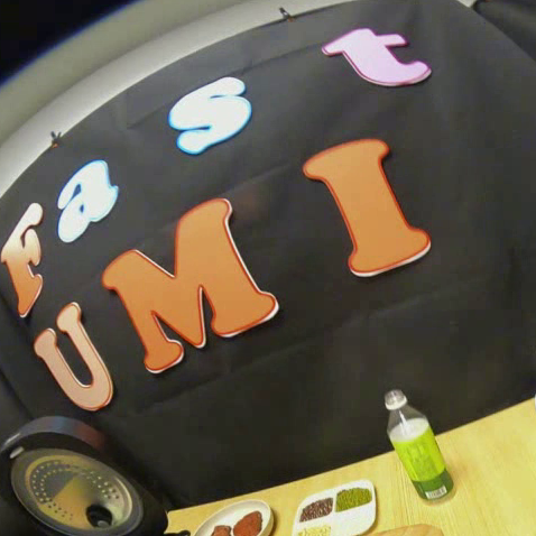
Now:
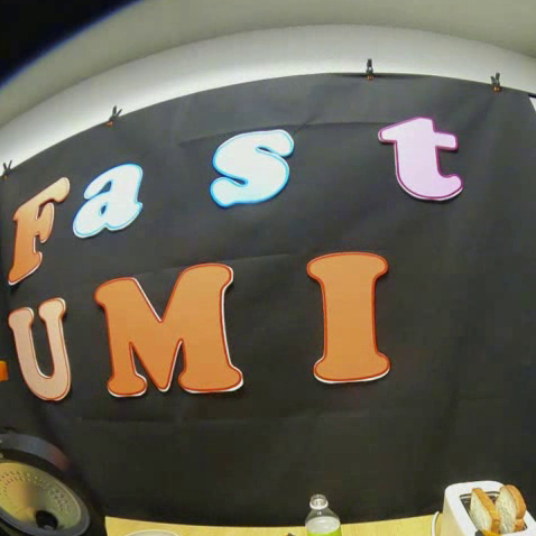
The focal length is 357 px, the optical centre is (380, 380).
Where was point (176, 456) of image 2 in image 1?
[237, 412]
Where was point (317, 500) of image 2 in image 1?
[393, 398]
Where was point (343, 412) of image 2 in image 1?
[396, 304]
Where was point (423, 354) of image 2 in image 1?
[461, 220]
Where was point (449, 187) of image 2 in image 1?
[416, 71]
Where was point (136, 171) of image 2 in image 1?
[99, 164]
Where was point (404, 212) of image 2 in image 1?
[381, 100]
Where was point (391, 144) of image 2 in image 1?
[339, 54]
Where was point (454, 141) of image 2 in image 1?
[401, 38]
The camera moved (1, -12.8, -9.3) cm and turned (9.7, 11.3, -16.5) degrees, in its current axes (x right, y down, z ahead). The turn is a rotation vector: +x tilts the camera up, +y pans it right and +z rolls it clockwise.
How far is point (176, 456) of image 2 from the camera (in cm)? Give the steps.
Same point in image 1: (237, 412)
Lens distortion: too large to triangulate
Estimated depth: about 75.9 cm
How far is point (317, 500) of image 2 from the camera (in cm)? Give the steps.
Same point in image 1: (393, 398)
Lens distortion: too large to triangulate
Estimated depth: about 55.7 cm
